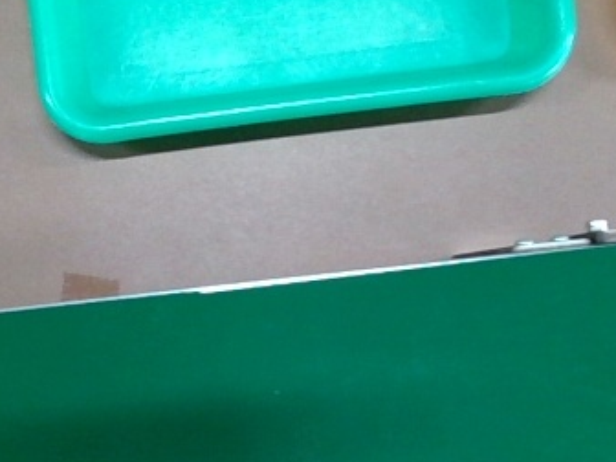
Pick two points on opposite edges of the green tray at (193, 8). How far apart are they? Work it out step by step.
Physical size ≈ 25.3 cm
Opposite edges: (32, 15), (574, 15)
Apparent size = 574 − 32 = 542 px
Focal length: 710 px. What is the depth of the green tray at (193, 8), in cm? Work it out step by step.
Depth = focal length × physical size / apparent size = 710 × 25.3 / 542 = 33.1 cm
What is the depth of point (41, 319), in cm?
29.7
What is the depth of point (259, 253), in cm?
36.2
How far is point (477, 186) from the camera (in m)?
0.356
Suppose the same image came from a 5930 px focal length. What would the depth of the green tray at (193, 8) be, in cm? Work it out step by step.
Depth = focal length × physical size / apparent size = 5930 × 25.3 / 542 = 276.8 cm
